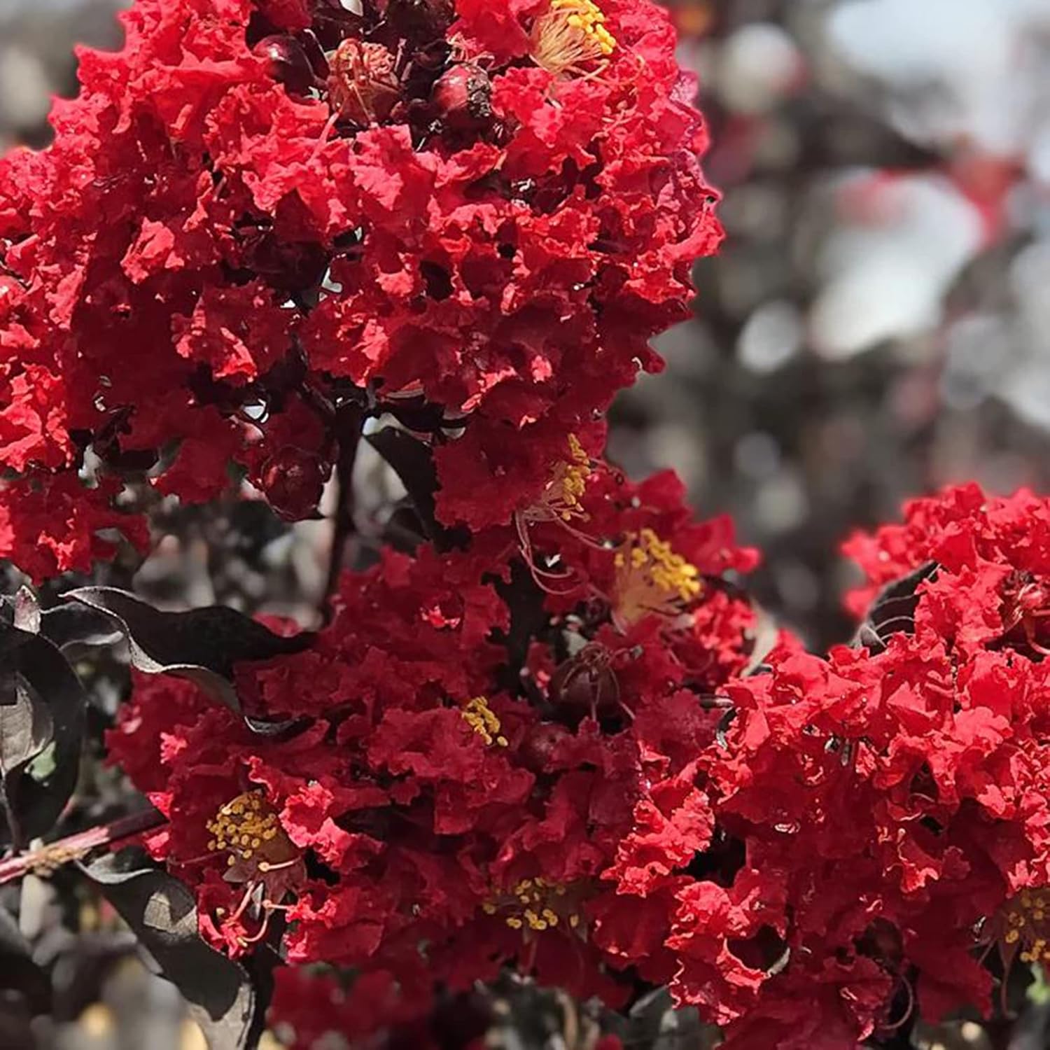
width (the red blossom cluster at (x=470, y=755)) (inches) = 2.8
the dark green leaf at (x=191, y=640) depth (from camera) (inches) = 11.7
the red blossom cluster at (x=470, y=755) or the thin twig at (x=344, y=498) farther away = thin twig
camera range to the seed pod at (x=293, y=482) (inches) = 11.2
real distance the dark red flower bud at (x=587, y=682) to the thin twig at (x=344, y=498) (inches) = 1.9
